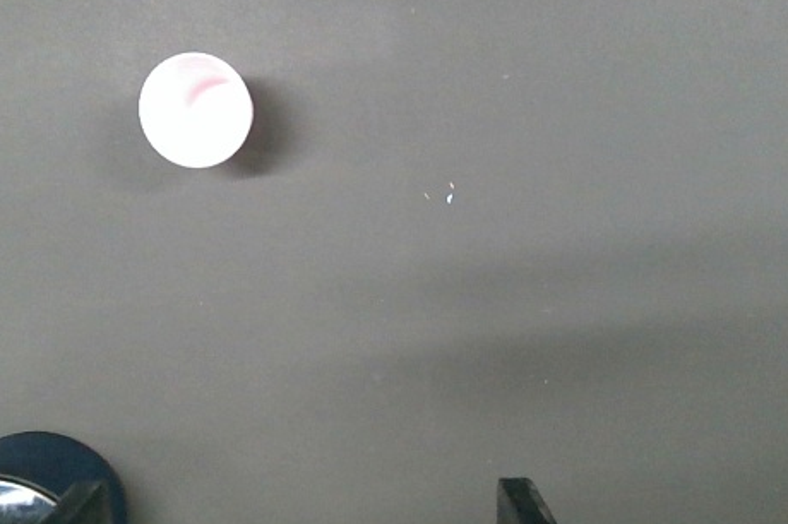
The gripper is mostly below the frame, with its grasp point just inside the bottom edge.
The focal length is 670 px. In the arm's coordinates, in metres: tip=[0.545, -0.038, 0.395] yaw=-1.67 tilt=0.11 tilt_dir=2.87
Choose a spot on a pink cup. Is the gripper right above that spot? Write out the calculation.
Pink cup: at (196, 112)
Going straight down, the gripper lands at: (344, 253)
Offset right in the image ≈ -0.101 m
Offset up in the image ≈ 0.116 m
Image right, in the arm's axes = (cos(yaw), sin(yaw)) = (cos(-1.67), sin(-1.67)) = (-0.099, -0.995)
Image up, in the arm's axes = (-sin(yaw), cos(yaw)) = (0.995, -0.099)
Move = offset right × image right + offset up × image up = -0.101 × (-0.099, -0.995) + 0.116 × (0.995, -0.099) = (0.125, 0.089) m
Goal = tip + move = (0.545, -0.038) + (0.125, 0.089) = (0.670, 0.051) m
Distance to move = √(0.125² + 0.089²) = 0.153 m
Lined up (within 0.02 m)? 0.153 ≥ 0.02, so no
